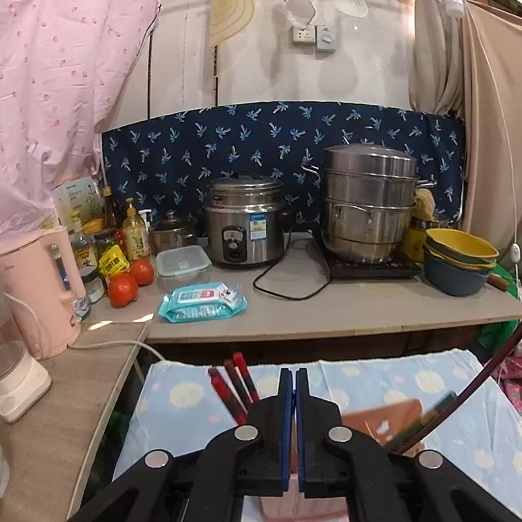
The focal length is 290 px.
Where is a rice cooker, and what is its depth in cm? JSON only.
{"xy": [244, 206], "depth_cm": 77.0}
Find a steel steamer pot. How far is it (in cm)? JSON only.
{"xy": [370, 184], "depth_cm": 67.9}
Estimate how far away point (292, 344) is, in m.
0.645
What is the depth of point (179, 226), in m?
0.934
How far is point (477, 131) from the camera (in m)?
0.803
